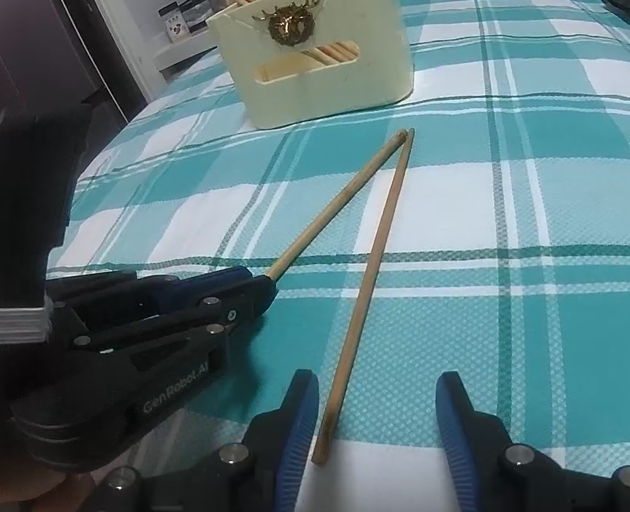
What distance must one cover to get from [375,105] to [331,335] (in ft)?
0.73

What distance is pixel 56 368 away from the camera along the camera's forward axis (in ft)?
0.31

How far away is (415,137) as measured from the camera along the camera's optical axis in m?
0.26

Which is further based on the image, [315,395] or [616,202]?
[616,202]

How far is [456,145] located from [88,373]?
0.25 meters

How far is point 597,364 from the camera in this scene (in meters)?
0.12

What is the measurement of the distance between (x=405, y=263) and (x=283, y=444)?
125 millimetres

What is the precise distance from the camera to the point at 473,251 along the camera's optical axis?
0.18 metres

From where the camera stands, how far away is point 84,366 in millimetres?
106

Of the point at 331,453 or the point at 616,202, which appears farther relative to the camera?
the point at 616,202

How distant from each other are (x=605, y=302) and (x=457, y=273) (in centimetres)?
7.2

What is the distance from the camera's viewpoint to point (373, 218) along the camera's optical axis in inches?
8.69

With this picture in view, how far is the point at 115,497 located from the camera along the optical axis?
62 mm

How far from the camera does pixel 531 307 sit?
14.7 centimetres

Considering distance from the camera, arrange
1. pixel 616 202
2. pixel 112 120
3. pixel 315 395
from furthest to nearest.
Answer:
pixel 112 120
pixel 616 202
pixel 315 395

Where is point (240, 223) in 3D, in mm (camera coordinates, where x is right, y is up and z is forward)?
(-52, 23, 265)

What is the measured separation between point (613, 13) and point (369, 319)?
0.63 meters

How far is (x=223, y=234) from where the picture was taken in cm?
26.2

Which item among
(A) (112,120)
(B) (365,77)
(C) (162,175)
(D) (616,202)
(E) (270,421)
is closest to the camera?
(E) (270,421)

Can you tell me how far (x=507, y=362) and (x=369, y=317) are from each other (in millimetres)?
67

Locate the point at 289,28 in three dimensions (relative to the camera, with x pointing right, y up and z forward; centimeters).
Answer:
(-2.7, 18.2, 27.1)

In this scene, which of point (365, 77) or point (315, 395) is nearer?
point (315, 395)

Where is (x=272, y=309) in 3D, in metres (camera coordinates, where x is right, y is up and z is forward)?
(-0.023, -0.028, 0.201)
